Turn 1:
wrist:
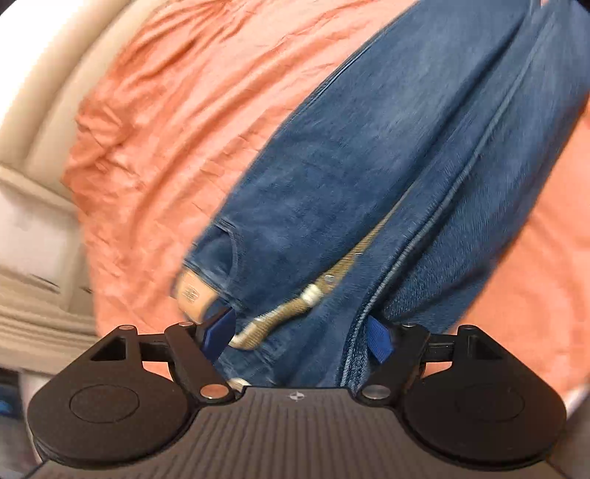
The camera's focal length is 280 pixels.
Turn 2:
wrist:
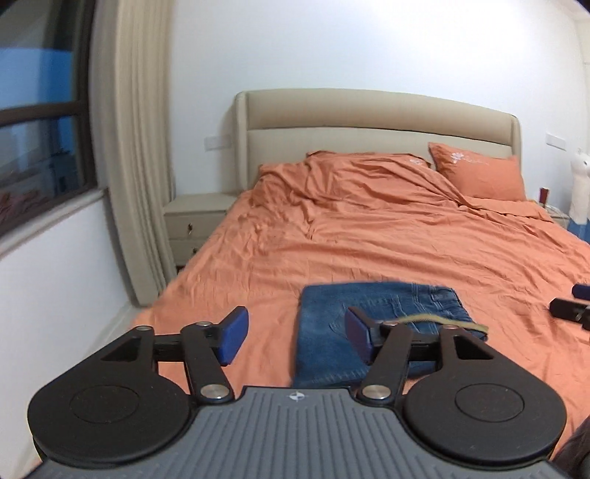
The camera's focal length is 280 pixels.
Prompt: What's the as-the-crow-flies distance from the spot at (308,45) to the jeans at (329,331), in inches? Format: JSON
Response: {"answer_in": 62.8}

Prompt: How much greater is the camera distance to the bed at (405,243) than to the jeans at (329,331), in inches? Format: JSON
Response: {"answer_in": 13.7}

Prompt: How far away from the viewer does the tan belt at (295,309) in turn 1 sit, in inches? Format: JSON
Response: {"answer_in": 8.9}

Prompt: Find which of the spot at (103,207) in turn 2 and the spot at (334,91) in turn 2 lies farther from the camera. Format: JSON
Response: {"answer": "spot at (334,91) in turn 2"}

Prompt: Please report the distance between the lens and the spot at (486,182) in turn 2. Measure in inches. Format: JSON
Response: {"answer_in": 47.3}

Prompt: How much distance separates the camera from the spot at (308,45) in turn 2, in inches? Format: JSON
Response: {"answer_in": 50.9}

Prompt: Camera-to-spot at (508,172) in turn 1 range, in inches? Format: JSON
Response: {"answer_in": 6.6}

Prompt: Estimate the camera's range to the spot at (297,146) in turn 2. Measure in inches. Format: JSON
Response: {"answer_in": 56.9}

